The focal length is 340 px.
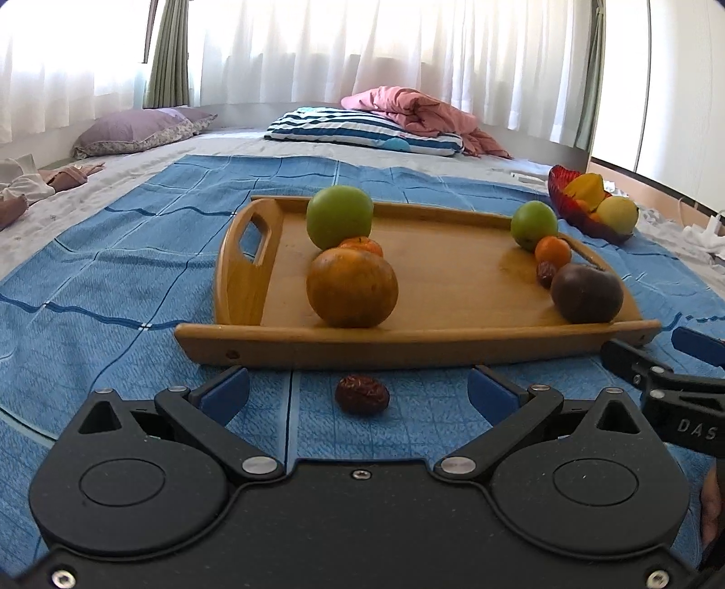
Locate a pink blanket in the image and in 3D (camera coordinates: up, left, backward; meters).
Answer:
(417,111), at (0.610, -0.195, -1.068)

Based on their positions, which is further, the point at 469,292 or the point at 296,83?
the point at 296,83

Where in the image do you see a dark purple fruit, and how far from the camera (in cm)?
[587, 292], 21.2 cm

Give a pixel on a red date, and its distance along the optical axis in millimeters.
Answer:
[361,393], 151 millimeters

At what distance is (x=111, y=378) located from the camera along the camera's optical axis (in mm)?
142

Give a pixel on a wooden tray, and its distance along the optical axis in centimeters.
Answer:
(453, 294), 25.9 centimeters

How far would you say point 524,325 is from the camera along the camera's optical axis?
0.232 meters

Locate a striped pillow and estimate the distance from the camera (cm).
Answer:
(363,128), 106.4 cm

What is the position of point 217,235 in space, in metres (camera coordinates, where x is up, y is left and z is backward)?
(0.050, 0.145, -0.318)

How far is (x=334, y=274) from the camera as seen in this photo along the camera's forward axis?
179mm

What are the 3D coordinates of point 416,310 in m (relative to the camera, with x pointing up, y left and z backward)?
(-0.017, -0.038, -0.235)

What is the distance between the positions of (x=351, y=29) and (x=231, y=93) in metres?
0.672

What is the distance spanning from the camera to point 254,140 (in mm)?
1077

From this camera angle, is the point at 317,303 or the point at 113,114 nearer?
the point at 317,303

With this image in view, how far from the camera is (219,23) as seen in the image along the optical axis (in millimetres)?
1188

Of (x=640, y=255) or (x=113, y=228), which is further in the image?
(x=640, y=255)

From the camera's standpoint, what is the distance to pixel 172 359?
6.59 inches

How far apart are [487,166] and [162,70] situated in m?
1.474

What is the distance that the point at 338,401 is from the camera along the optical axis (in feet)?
0.509

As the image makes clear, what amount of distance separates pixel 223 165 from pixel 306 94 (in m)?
1.151

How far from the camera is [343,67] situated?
1.401 meters

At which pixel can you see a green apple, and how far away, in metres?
[339, 216], 0.264 metres

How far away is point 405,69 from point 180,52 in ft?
3.661
